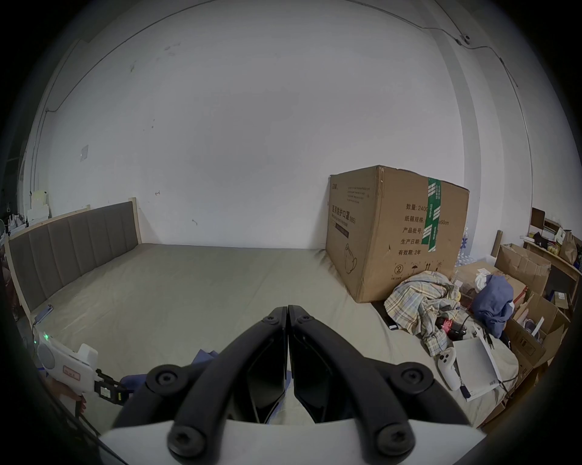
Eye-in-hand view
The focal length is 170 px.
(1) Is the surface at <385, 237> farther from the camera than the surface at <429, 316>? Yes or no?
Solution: yes
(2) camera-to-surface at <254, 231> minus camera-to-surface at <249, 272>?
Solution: 13.2 inches
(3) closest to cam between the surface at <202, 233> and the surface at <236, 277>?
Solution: the surface at <236, 277>
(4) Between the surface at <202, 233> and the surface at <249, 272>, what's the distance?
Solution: 22.4 inches
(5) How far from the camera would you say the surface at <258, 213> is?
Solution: 43.3 inches
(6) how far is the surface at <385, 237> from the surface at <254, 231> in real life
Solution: 32.5 inches
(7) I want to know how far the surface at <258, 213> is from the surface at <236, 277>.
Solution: 19.4 inches
